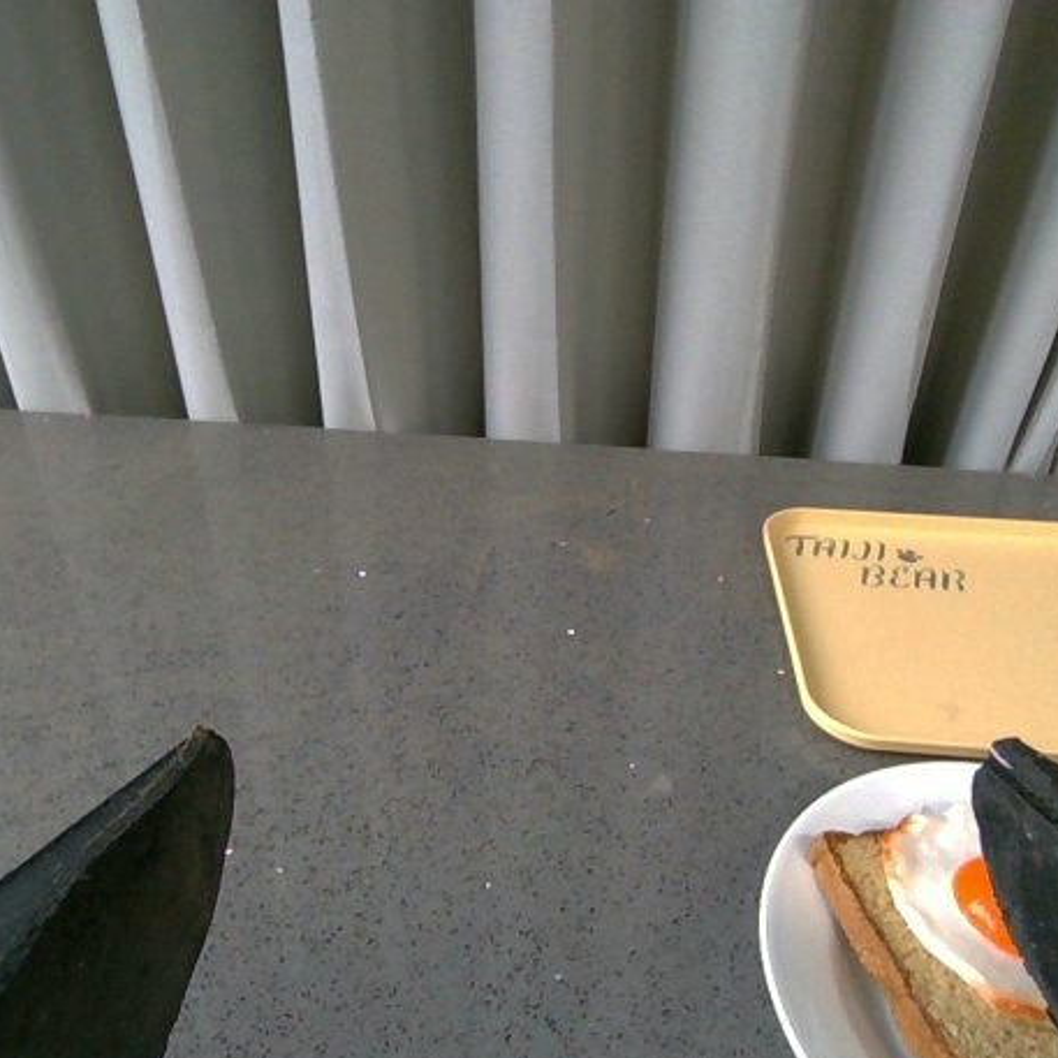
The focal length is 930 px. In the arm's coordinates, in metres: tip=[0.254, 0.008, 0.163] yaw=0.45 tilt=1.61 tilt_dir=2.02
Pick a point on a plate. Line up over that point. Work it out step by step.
Plate: at (850, 1052)
Going straight down, the gripper lands: below the picture
Offset right in the picture ≈ 0.105 m
Offset up in the picture ≈ 0.107 m
Picture right, in the arm's axes = (cos(yaw), sin(yaw)) = (cos(0.45), sin(0.45)) = (0.900, 0.435)
Picture up, in the arm's axes = (-sin(yaw), cos(yaw)) = (-0.435, 0.900)
Move = offset right × picture right + offset up × picture up = 0.105 × (0.900, 0.435) + 0.107 × (-0.435, 0.900) = (0.048, 0.142) m
Goal = tip + move = (0.254, 0.008) + (0.048, 0.142) = (0.302, 0.150) m
Distance to move = √(0.048² + 0.142²) = 0.150 m
Lined up before the move (within 0.02 m)? 0.150 ≥ 0.02, so no
